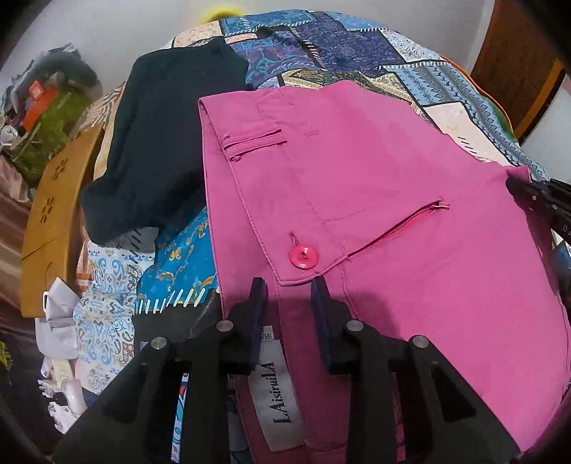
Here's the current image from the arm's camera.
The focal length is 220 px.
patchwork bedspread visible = Y
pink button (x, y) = 303,256
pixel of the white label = 278,410
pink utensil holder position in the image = not in frame
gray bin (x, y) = no gray bin in view
